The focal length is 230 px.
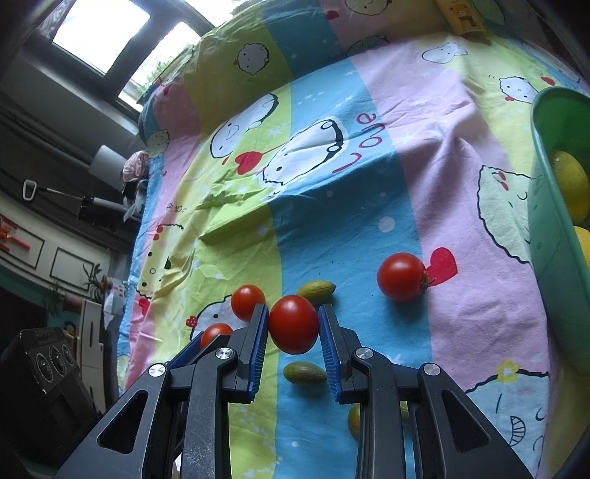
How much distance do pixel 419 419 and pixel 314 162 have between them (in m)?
0.22

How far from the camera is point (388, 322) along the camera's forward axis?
138 millimetres

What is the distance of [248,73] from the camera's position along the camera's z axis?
1.213 ft

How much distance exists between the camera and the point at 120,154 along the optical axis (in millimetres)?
950

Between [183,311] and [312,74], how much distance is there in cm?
42.0

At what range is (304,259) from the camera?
0.19m

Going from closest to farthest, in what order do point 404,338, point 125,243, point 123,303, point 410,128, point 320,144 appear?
point 404,338
point 410,128
point 320,144
point 123,303
point 125,243

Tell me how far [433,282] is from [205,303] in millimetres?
202

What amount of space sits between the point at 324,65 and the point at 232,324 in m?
0.47

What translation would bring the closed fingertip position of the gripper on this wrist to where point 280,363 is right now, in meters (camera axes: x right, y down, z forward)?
(-0.012, 0.055, 0.041)

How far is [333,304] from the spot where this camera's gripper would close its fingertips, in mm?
47

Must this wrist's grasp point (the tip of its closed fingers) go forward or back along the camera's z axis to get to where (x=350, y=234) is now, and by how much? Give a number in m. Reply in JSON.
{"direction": "forward", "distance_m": 0.047}

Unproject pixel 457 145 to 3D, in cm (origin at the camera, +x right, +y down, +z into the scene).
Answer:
(11.9, -7.8, 12.1)

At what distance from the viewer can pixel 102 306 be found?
1.58 metres

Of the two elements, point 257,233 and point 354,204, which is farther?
point 257,233

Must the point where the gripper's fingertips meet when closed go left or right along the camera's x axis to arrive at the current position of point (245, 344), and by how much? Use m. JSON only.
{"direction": "left", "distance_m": 0.020}

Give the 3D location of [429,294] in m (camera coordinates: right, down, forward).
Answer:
(0.087, 0.027, 0.124)

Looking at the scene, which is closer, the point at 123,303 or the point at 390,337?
the point at 390,337

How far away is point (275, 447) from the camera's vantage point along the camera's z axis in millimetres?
137

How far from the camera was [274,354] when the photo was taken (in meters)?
0.18

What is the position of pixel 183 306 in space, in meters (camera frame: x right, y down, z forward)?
(-0.130, 0.065, 0.244)

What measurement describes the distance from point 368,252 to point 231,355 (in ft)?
0.41

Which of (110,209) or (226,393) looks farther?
(110,209)

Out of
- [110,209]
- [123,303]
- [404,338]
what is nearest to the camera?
[404,338]

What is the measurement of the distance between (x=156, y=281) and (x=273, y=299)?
0.823 ft

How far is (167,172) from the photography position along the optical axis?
46.4cm

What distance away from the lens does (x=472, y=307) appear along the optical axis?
9.7 centimetres
